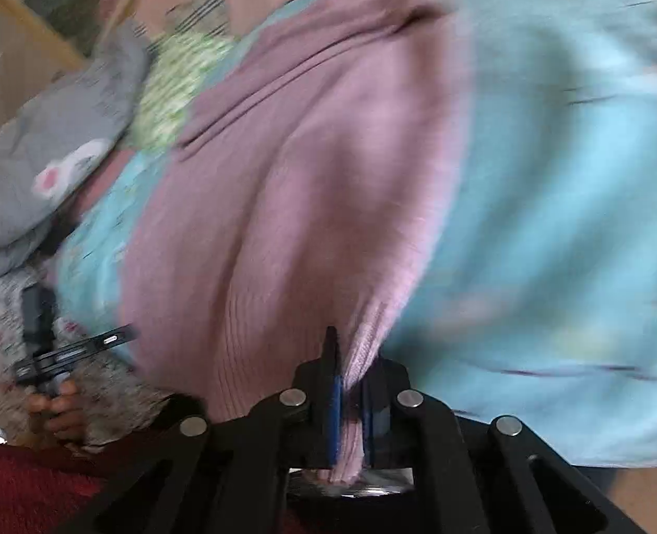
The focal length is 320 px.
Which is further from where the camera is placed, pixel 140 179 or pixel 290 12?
pixel 140 179

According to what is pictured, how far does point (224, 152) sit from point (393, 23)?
0.725ft

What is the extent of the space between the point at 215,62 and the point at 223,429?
84.1cm

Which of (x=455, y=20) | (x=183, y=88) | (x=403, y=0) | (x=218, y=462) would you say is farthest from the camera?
(x=183, y=88)

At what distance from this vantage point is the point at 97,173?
67.7 centimetres

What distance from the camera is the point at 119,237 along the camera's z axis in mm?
464

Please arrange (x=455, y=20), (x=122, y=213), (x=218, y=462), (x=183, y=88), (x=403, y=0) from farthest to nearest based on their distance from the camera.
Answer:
(x=183, y=88) → (x=122, y=213) → (x=403, y=0) → (x=455, y=20) → (x=218, y=462)

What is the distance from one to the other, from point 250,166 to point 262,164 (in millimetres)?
20

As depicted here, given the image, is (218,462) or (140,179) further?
(140,179)

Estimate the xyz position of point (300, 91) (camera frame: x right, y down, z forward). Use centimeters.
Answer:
(-2.9, -16.7, 27.4)

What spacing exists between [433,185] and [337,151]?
0.195 ft

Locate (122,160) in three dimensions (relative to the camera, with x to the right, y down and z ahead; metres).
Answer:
(-0.568, -0.280, 0.710)

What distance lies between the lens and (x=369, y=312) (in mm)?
109

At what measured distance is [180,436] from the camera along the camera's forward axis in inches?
2.62

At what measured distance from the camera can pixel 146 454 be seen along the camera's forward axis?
58 mm

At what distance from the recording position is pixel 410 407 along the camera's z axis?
7.6cm

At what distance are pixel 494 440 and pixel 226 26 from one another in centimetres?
89.2

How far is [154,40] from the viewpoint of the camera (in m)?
0.645

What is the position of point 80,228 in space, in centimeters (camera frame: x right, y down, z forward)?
(-61.4, -8.3, 61.1)

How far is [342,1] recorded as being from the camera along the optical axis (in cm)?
34.5

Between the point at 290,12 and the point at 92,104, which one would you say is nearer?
the point at 290,12

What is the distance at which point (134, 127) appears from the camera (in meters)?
0.682

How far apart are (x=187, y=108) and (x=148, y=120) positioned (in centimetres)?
12.2
